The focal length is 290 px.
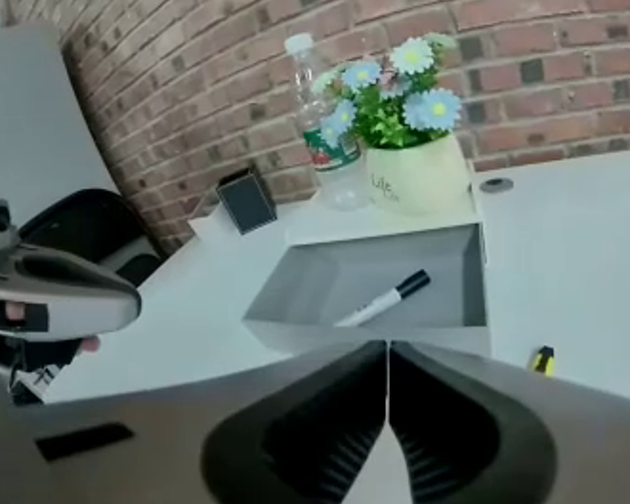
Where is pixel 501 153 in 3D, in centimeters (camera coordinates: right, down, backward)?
(35.0, -18.3, -44.9)

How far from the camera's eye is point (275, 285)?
1.154 feet

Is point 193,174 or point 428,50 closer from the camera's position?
point 428,50

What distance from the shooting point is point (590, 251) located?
22.9cm

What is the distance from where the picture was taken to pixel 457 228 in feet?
0.930

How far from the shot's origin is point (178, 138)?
0.741 m

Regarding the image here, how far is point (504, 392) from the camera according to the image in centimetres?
5.8

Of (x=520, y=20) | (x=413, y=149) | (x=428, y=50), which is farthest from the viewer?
(x=520, y=20)

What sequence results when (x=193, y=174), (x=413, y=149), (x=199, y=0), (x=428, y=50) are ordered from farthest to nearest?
1. (x=193, y=174)
2. (x=199, y=0)
3. (x=413, y=149)
4. (x=428, y=50)

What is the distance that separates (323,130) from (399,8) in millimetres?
301

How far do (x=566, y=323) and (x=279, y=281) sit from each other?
30.8 centimetres

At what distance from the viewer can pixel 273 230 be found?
0.619m

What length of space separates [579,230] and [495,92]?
29.4 centimetres

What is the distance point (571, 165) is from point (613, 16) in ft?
0.941

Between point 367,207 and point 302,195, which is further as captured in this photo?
point 302,195

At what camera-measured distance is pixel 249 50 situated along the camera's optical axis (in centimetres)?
52.1

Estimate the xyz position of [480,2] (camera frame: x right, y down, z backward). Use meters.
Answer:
(0.247, -0.405, -0.307)

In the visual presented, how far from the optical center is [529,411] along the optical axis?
49 millimetres

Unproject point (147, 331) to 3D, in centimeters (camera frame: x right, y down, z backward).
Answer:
(-28.9, 13.9, -49.2)

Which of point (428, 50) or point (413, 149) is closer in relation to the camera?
point (428, 50)

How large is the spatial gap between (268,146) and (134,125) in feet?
1.547

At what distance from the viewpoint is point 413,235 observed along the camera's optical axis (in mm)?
314

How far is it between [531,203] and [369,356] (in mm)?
391
